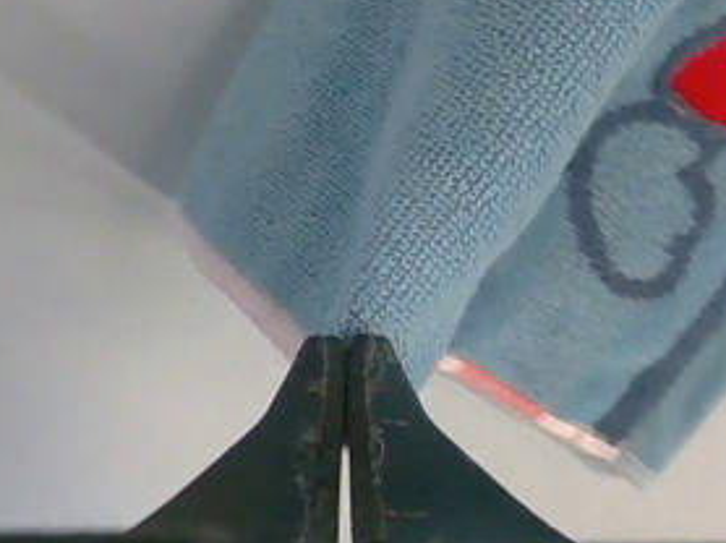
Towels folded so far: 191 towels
> What distance separates the folded blue towel seen at (560, 53) from the camera (cm)? Answer in JSON.
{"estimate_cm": 15.8}
> Please compute the straight-line distance between pixel (293, 481) and the folded blue towel seen at (560, 53). (in cm) Answer in JSON.
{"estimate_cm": 9.1}
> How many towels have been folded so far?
191 towels
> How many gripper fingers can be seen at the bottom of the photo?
Two
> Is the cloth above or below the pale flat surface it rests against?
Above
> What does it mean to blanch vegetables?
Boil briefly, then chill quickly
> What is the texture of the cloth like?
Looped and fuzzy
